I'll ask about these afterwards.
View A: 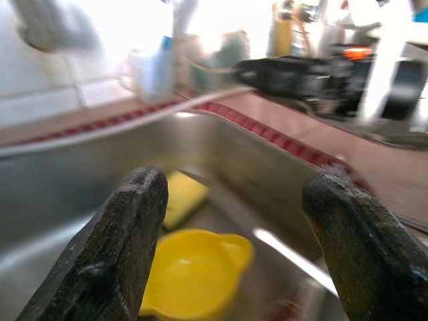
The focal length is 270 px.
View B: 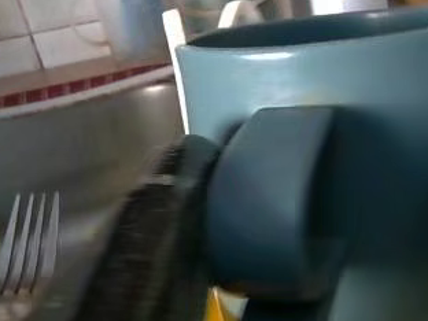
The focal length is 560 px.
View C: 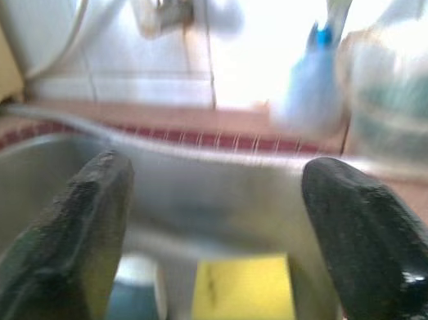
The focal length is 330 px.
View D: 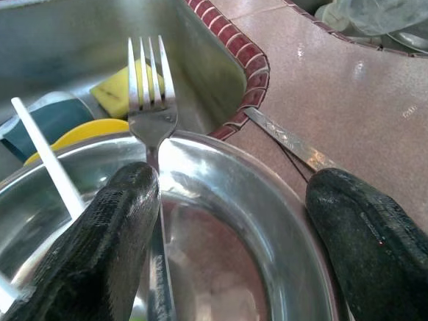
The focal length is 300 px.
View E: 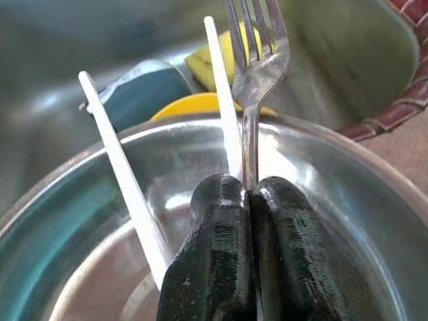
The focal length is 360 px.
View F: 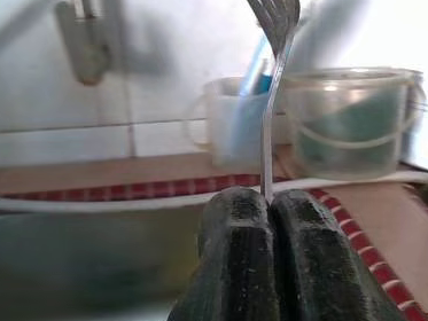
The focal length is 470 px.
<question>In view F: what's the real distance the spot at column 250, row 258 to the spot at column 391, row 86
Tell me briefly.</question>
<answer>That's roughly 363 millimetres.</answer>
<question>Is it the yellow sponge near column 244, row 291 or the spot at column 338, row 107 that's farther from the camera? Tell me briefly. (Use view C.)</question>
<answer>The yellow sponge near column 244, row 291, I'd say.</answer>
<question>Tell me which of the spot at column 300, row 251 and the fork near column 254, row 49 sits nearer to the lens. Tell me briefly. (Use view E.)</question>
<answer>That's the spot at column 300, row 251.</answer>
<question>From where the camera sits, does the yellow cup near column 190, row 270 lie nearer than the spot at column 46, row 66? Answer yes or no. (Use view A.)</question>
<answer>yes</answer>
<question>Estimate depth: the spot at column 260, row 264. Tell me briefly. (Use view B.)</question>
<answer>Roughly 81 millimetres.</answer>
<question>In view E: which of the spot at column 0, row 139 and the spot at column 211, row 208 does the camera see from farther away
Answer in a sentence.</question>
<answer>The spot at column 0, row 139 is the more distant one.</answer>
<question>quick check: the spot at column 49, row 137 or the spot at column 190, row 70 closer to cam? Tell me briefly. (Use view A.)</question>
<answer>the spot at column 49, row 137</answer>
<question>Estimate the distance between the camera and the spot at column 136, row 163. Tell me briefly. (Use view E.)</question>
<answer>Close to 150 millimetres.</answer>
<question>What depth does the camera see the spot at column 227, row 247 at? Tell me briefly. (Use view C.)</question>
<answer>It's about 362 millimetres away.</answer>
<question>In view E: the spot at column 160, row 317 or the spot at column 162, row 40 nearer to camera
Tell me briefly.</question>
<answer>That's the spot at column 160, row 317.</answer>
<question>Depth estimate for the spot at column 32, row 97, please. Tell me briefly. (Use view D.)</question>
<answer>Around 426 millimetres.</answer>
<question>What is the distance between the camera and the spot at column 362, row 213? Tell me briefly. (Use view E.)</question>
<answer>117 millimetres, roughly.</answer>
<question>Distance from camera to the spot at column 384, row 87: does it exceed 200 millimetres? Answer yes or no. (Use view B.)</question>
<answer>no</answer>
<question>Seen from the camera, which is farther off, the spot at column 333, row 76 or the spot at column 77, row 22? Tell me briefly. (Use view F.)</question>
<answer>the spot at column 333, row 76</answer>
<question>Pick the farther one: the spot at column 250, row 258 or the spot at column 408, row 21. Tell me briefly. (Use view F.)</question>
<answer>The spot at column 408, row 21 is deeper.</answer>
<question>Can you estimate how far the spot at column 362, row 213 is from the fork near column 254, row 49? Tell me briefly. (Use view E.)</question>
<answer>~83 millimetres</answer>
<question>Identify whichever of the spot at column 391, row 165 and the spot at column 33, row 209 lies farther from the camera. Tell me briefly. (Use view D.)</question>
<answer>Looks like the spot at column 391, row 165.</answer>
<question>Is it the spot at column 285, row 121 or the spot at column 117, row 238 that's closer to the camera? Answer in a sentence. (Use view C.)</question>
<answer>The spot at column 117, row 238 is closer to the camera.</answer>
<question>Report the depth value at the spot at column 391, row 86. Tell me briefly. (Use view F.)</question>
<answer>About 391 millimetres from the camera.</answer>
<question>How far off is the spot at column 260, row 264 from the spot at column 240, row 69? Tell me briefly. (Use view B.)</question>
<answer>39 millimetres</answer>
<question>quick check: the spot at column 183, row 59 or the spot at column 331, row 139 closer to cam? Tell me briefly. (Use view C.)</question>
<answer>The spot at column 331, row 139 is in front.</answer>
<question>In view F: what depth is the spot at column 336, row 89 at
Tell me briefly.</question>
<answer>About 380 millimetres.</answer>
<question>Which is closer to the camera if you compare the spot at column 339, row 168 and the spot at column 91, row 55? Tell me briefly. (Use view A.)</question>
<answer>That would be the spot at column 339, row 168.</answer>
